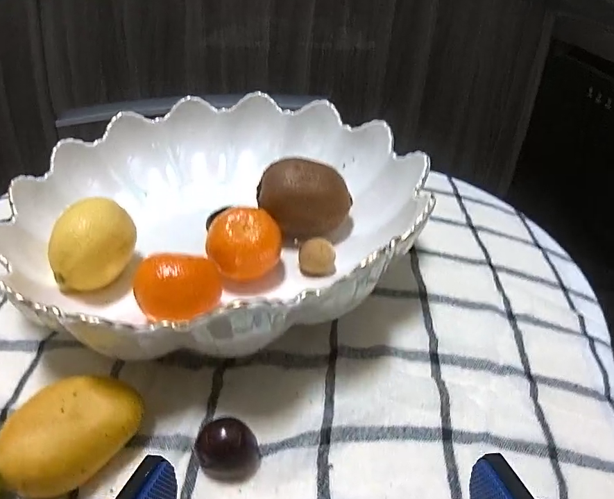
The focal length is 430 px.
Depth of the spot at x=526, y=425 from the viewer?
About 19.2cm
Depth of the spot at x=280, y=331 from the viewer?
About 18.8cm
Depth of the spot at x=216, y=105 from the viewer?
About 80.6cm
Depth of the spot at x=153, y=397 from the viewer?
About 19.9cm
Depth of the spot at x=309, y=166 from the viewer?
About 28.5cm
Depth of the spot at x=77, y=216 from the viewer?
About 23.4cm
